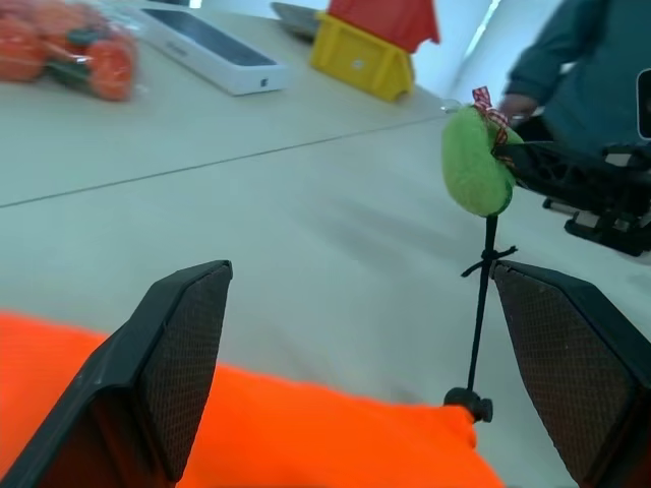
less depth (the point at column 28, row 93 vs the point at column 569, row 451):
The point at column 569, row 451.
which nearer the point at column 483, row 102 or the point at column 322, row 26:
The point at column 483, row 102.
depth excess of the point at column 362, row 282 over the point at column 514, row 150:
5.8cm.
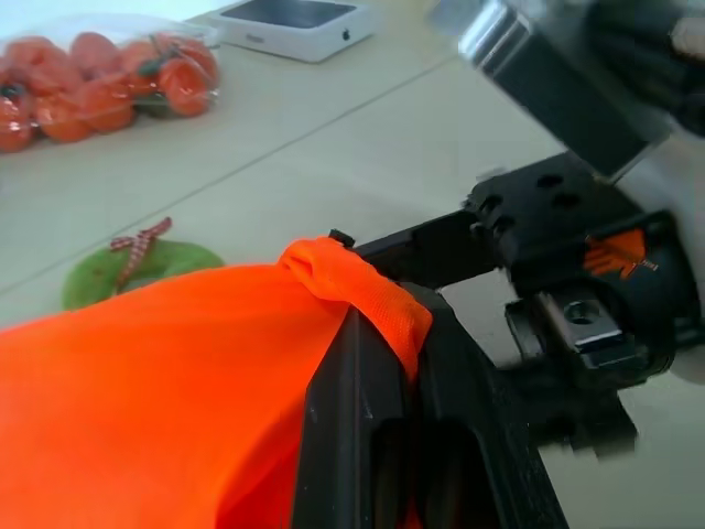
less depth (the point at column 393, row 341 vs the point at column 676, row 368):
The point at column 393, row 341.
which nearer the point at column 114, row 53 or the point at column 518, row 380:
The point at column 518, row 380.
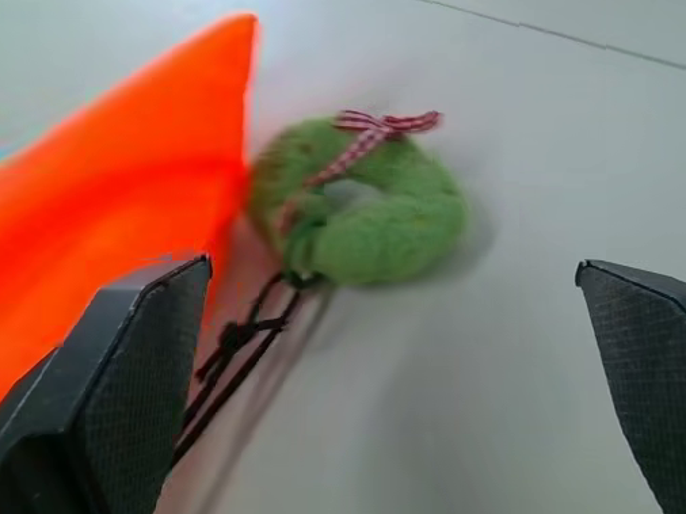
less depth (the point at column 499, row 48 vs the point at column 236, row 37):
The point at column 236, row 37.
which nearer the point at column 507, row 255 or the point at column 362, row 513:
The point at column 362, row 513.
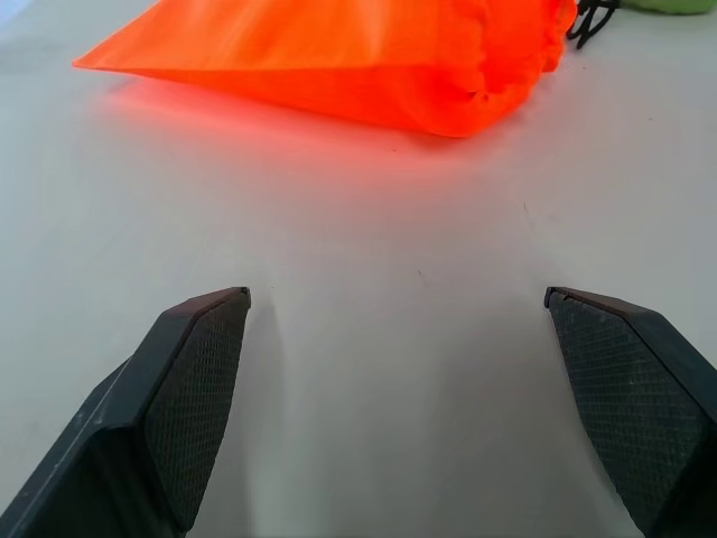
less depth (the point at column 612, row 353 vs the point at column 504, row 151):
The point at column 612, row 353.
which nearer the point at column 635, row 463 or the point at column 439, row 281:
The point at column 635, row 463.
